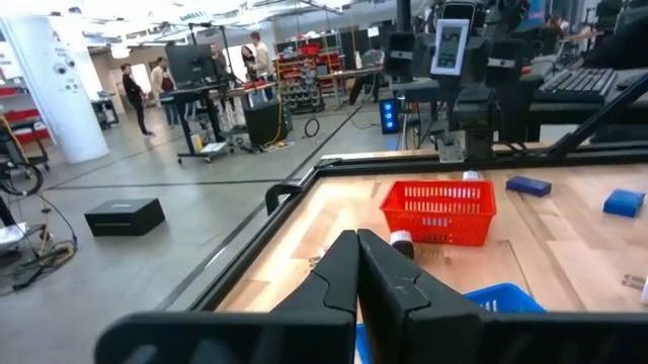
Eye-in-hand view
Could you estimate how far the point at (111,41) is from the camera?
around 497.4 cm
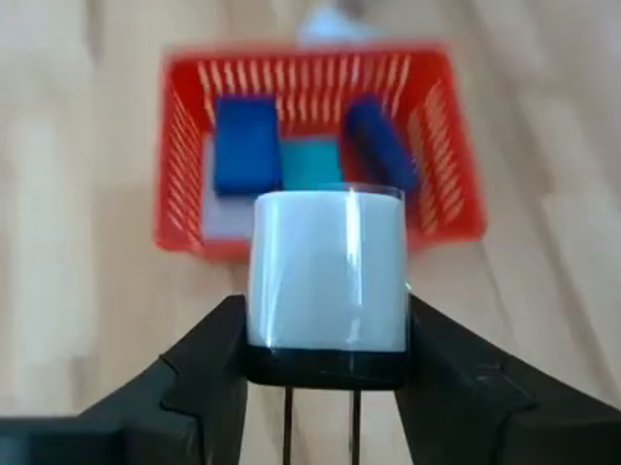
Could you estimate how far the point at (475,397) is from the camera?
around 6.9 cm
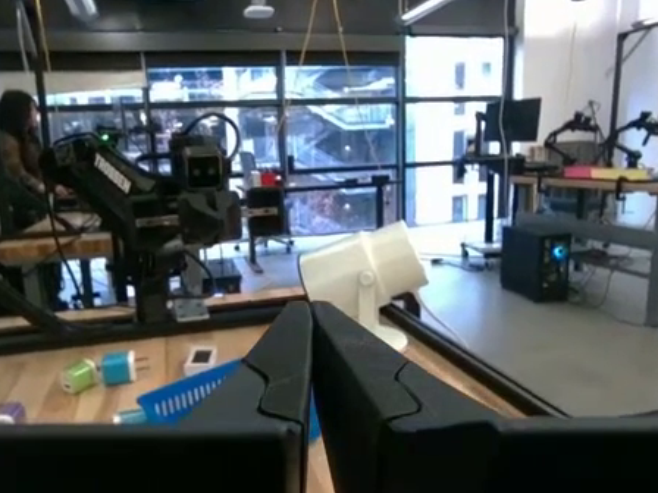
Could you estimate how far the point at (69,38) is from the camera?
around 344.3 cm
